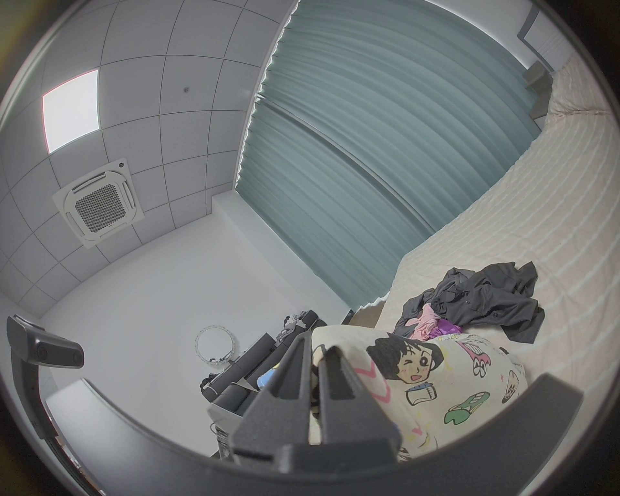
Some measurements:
Point (200, 257) nearer to the lens than point (214, 358)?
a: Yes
b: No
b
Tell me the distance from the camera to point (162, 177).
a: 2.41 m
b: 1.56 m
c: 3.72 m
b
Q: distance between point (215, 330) and point (214, 358)?
a: 0.20 m
b: 0.35 m
b
